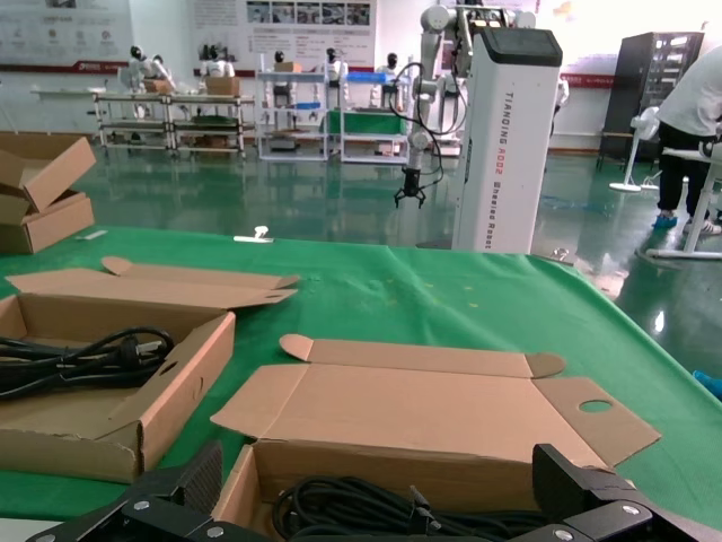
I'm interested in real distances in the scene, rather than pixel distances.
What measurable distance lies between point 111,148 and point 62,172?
5.207 meters

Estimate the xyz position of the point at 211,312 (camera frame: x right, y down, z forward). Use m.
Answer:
(-0.157, 0.041, 0.458)

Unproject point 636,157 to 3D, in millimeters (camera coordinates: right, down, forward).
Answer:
(3094, -1304, 4947)

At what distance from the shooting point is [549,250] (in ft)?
8.982

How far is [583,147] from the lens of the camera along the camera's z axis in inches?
205.59

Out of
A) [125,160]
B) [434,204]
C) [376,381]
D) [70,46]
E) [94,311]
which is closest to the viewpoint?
[376,381]

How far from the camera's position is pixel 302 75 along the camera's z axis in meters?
4.685

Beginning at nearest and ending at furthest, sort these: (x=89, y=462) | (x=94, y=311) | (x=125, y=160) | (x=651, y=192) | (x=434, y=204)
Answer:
(x=89, y=462) → (x=94, y=311) → (x=434, y=204) → (x=651, y=192) → (x=125, y=160)

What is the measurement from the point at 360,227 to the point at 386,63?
2949 millimetres

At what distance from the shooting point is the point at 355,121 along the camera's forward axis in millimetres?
4542

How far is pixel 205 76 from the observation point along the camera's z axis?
4.871 m

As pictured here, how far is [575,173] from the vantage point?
4955 mm

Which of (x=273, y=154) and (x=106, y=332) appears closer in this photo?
(x=106, y=332)

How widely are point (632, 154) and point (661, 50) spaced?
1.116 m

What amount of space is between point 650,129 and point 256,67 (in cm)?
408.3

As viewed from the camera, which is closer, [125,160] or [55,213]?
[55,213]

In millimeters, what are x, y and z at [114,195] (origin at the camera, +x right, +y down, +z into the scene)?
(-1934, -599, 3411)

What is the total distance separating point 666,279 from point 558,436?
255.7 centimetres

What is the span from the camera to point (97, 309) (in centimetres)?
47.2

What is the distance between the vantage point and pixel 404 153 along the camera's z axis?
478.2cm

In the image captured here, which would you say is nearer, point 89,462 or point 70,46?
point 89,462

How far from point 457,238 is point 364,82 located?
11.762 feet

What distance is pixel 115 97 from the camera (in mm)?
4901
